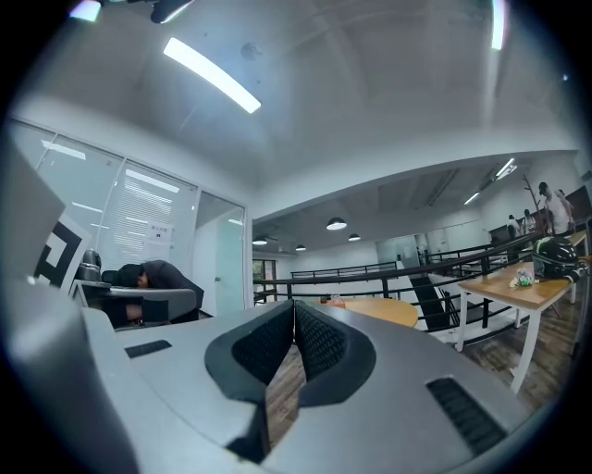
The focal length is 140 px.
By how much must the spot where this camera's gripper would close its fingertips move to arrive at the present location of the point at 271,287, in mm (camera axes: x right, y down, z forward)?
(-1324, 2788, 7107)

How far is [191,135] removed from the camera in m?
1.686

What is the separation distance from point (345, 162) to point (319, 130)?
3.208ft

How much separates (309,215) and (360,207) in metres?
2.091

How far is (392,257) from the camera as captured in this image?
5.743 meters

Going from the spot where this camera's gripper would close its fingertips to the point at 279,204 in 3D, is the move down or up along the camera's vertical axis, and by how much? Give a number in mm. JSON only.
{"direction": "up", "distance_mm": 572}

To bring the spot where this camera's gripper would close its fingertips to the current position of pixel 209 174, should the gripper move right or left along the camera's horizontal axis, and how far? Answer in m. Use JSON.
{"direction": "left", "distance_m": 1.390}

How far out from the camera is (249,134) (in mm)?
2268

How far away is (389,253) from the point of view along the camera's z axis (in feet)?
19.185

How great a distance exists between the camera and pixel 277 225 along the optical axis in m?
6.306

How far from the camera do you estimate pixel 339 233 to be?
672.5 cm

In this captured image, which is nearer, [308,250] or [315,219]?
[315,219]

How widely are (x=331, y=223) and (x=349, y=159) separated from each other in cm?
175.2

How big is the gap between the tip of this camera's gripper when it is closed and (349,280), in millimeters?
1699

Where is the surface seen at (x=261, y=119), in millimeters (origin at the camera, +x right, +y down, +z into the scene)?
(-623, -2048, 2053)

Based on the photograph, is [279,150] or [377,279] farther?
[279,150]

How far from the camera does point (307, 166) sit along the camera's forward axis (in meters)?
2.205

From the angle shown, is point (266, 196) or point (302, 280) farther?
point (266, 196)

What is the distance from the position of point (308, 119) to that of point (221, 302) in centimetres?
376.4

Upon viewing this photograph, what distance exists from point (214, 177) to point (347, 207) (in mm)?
4674

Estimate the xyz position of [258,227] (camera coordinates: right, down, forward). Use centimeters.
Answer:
(-165.9, -32.5, 604.0)

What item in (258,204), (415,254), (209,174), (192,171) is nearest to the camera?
(192,171)

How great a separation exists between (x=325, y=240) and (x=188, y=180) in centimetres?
626.2

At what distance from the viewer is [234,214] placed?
102.39 inches

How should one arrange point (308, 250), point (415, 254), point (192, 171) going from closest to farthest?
point (192, 171) < point (415, 254) < point (308, 250)

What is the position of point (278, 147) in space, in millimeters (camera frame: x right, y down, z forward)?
(-366, -1836, 2672)

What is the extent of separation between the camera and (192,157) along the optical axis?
1.722 metres
